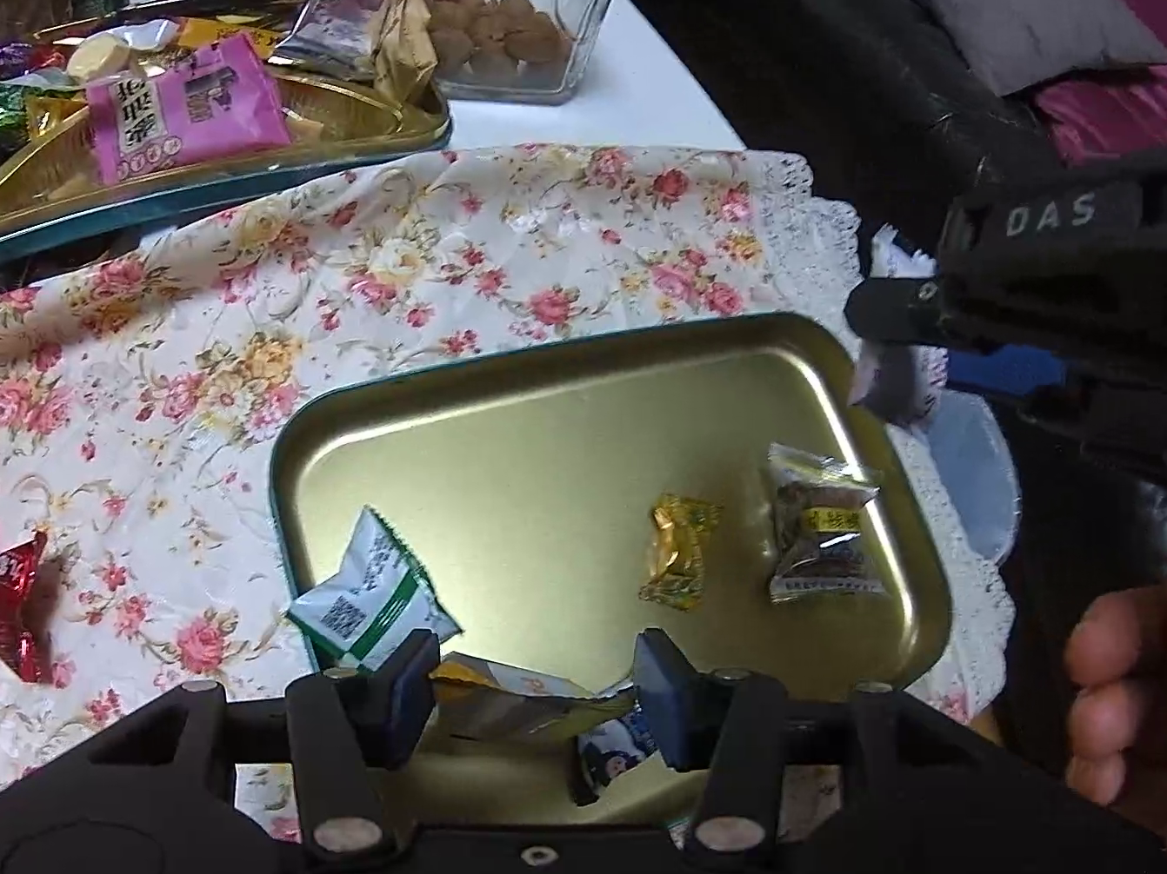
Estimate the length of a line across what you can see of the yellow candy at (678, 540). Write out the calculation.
True span: about 5.3 cm
Opposite edges: (663, 605), (689, 497)
Span in the image = sqrt((689 - 663)^2 + (605 - 497)^2) = 111 px
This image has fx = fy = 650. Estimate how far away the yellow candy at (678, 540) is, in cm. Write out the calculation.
Distance = focal length * true span / span in the image = 650 * 5.3 / 111 = 31.0 cm
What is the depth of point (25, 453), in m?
0.236
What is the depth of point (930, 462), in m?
0.367
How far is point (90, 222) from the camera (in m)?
0.243
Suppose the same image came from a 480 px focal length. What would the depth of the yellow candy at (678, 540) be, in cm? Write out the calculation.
Distance = focal length * true span / span in the image = 480 * 5.3 / 111 = 22.9 cm
